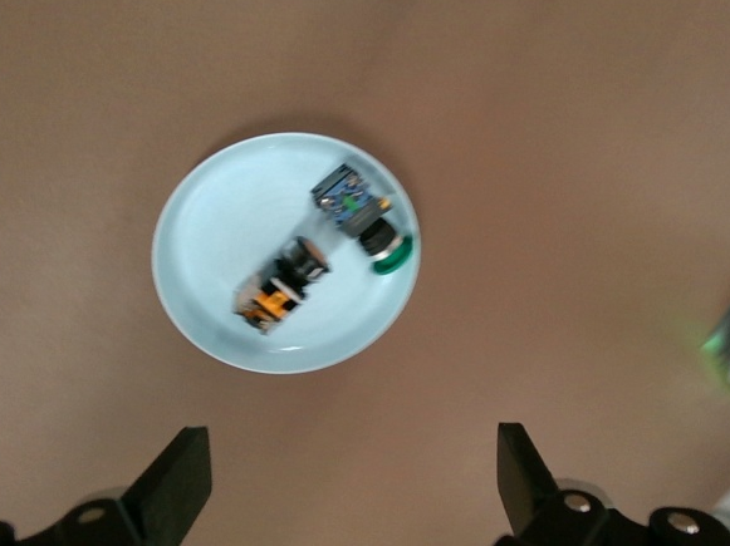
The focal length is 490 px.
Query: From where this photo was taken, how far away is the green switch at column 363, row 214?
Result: Approx. 33.5 cm.
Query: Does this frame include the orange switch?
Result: Yes.
